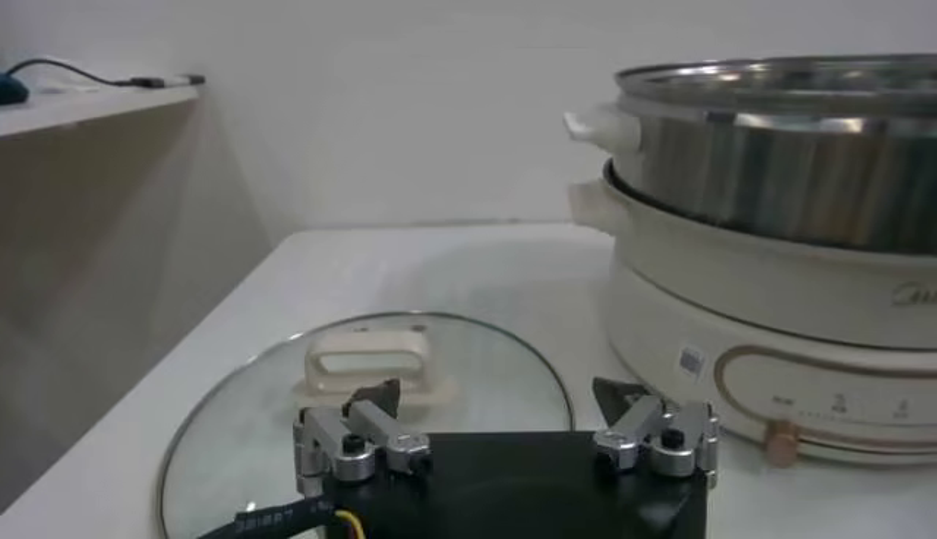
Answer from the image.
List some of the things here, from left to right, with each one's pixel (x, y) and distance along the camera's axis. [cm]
1. glass pot lid: [232, 453], 33.0 cm
2. white electric cooker: [804, 349], 26.9 cm
3. stainless steel steamer pot: [830, 151], 22.2 cm
4. glass pot lid: [879, 85], 39.7 cm

